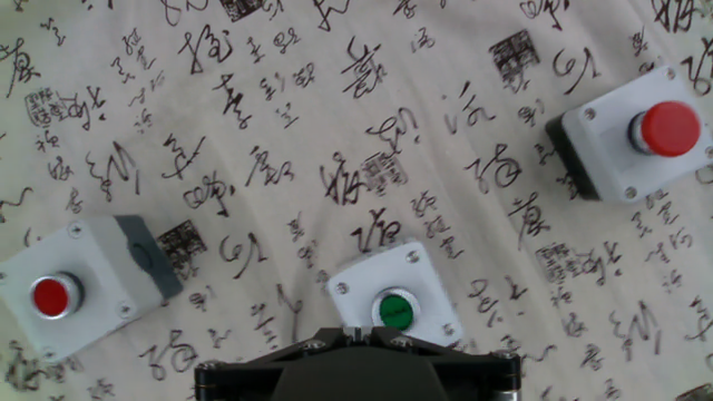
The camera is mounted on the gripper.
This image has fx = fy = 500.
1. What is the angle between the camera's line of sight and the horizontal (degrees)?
~87°
